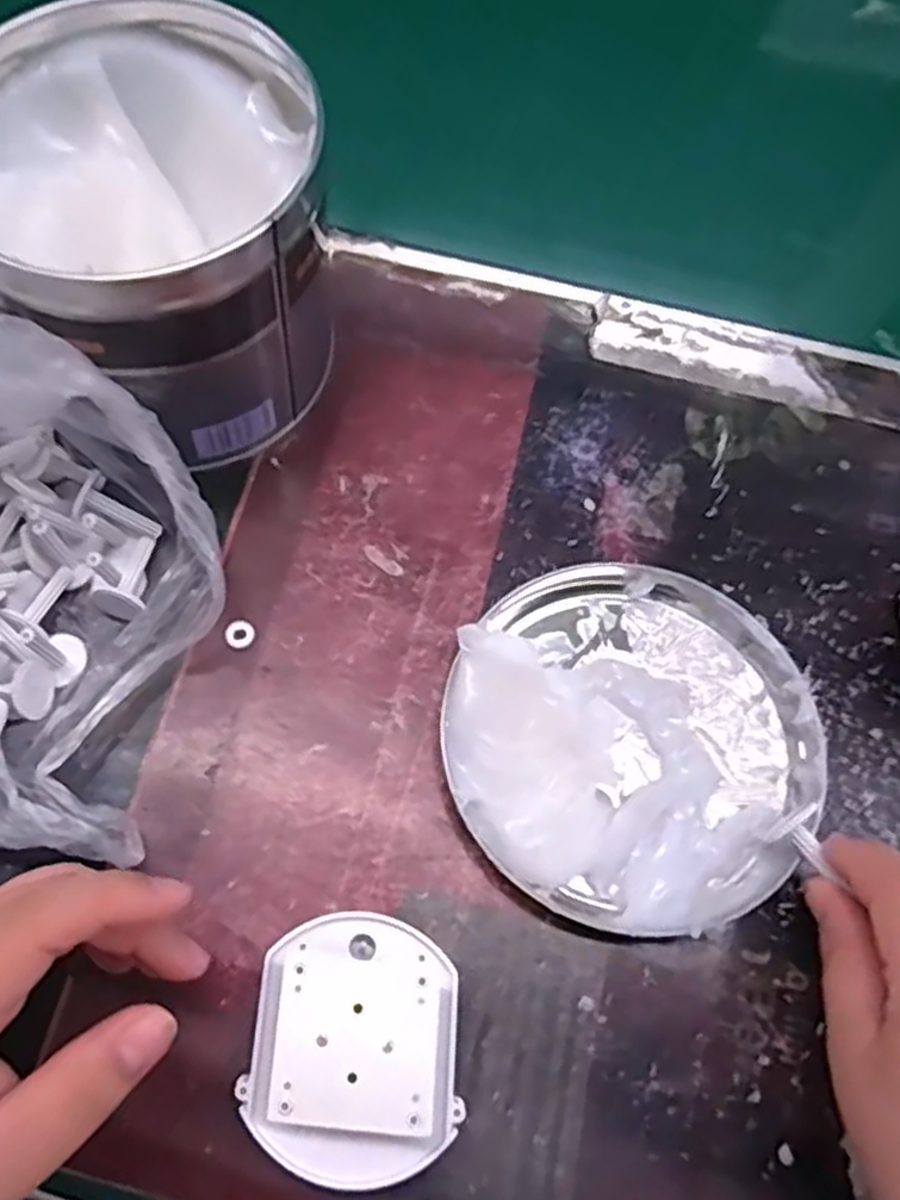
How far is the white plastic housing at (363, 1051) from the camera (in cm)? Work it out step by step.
Opposite edges: (349, 911), (349, 1192)
Actual span ≈ 8.3 cm
Apparent span = 1192 - 911 = 281 px
Focal length ≈ 830 px
Distance from the camera = focal length * actual span / apparent span = 830 * 8.3 / 281 = 24.5 cm
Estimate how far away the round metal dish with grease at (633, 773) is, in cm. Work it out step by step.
Opposite edges: (438, 746), (826, 746)
Actual span ≈ 13.3 cm
Apparent span = 826 - 438 = 388 px
Distance from the camera = focal length * actual span / apparent span = 830 * 13.3 / 388 = 28.5 cm
